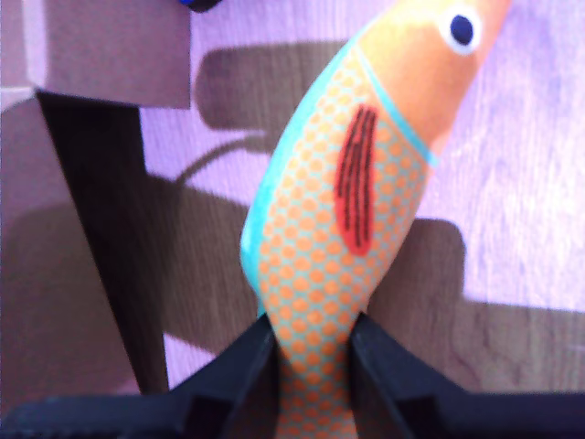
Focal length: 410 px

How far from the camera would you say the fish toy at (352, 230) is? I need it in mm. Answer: 108 millimetres.
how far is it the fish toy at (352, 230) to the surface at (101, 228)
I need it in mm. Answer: 140 millimetres.
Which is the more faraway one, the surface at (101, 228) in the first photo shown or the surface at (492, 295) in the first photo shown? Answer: The surface at (101, 228) in the first photo shown.
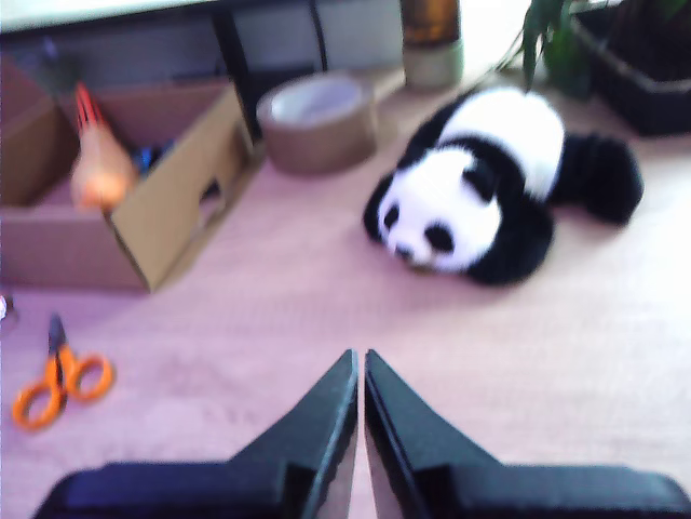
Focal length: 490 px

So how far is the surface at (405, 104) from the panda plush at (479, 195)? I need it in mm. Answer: 269 millimetres.
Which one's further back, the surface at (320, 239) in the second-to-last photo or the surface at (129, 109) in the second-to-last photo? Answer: The surface at (129, 109) in the second-to-last photo.
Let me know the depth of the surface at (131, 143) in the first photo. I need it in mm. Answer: 183 millimetres.
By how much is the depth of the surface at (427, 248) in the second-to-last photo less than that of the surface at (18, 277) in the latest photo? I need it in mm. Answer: 215 millimetres.
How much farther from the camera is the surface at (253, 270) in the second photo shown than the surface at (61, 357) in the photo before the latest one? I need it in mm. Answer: 217 millimetres.
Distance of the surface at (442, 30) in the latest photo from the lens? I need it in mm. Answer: 489 millimetres.
